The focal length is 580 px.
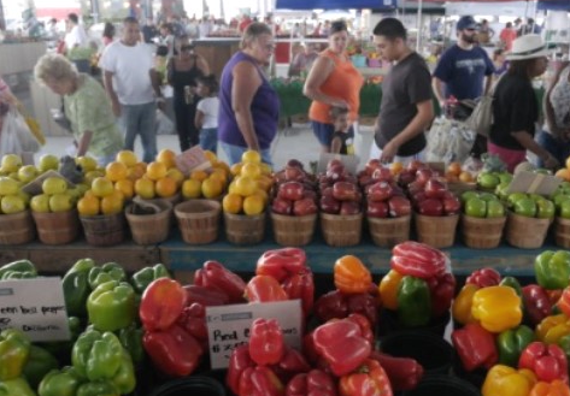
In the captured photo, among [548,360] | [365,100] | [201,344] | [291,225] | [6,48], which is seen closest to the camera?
[548,360]

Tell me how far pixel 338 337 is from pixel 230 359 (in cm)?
26

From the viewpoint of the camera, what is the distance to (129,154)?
3.11m

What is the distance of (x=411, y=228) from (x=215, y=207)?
0.95m

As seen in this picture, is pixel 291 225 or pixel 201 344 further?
pixel 291 225

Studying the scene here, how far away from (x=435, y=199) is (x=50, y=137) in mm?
7092

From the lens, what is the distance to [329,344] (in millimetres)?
1137

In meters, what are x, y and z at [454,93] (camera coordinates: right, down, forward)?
(1.61, -0.99, 5.36)

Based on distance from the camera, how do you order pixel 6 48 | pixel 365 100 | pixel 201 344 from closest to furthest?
pixel 201 344 < pixel 365 100 < pixel 6 48

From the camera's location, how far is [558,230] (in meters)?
2.55

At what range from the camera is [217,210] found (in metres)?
2.69

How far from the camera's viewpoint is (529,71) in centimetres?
363

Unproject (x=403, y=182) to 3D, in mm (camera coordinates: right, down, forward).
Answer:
(594, -79, 2866)

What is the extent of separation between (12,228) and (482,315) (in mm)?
2176

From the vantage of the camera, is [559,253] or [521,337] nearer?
[521,337]

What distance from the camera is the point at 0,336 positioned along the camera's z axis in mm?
1291

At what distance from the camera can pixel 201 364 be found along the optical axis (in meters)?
1.38

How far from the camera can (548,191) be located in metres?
2.60

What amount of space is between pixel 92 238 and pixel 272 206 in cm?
84

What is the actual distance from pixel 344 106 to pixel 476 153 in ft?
3.64

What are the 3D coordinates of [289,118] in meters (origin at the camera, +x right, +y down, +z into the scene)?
(0.08, -1.26, 9.11)

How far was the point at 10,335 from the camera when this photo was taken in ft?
4.21

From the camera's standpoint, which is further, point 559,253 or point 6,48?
point 6,48
